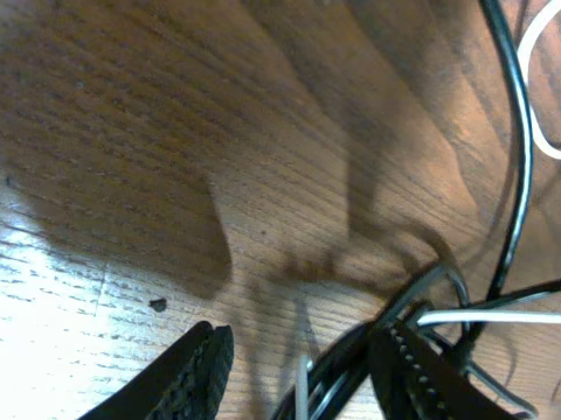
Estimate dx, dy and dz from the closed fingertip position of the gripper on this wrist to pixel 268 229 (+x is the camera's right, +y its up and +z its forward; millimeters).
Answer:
(-7, 29, 8)

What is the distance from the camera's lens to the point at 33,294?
86 millimetres

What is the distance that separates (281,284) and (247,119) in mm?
52

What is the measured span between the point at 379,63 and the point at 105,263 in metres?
0.081

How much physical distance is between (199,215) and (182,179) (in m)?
0.010

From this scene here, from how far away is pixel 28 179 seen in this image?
75 mm

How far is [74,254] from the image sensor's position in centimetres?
8.5

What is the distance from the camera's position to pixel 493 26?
0.101 metres

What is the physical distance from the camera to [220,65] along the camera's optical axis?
79 mm

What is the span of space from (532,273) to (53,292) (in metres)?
0.198

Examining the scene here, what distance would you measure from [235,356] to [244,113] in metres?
0.077

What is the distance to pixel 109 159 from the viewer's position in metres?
0.079

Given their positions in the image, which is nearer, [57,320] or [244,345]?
[57,320]

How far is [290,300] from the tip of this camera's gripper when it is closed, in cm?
2.5

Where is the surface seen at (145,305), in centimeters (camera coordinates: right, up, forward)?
(-3.4, -2.4, 9.9)

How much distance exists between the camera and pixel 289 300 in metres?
0.119

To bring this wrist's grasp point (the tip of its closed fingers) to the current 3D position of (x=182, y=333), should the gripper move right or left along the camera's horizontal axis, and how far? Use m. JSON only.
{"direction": "left", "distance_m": 0.032}

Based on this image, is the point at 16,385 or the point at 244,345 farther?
the point at 244,345

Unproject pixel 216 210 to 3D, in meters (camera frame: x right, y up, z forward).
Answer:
(-0.015, 0.000, 0.094)

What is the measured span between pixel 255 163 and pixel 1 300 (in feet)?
0.204

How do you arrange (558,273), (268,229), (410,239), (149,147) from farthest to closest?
(558,273)
(410,239)
(268,229)
(149,147)

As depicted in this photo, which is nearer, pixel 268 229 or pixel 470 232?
pixel 268 229

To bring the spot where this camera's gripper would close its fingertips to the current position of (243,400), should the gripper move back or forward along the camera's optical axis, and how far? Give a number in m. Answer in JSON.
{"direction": "forward", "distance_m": 0.038}

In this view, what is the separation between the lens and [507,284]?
6.81 inches

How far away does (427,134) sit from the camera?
110 millimetres

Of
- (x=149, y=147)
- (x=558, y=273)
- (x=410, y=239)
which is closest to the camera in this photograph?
(x=149, y=147)

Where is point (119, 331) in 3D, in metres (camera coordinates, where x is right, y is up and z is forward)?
(-0.041, -0.031, 0.099)
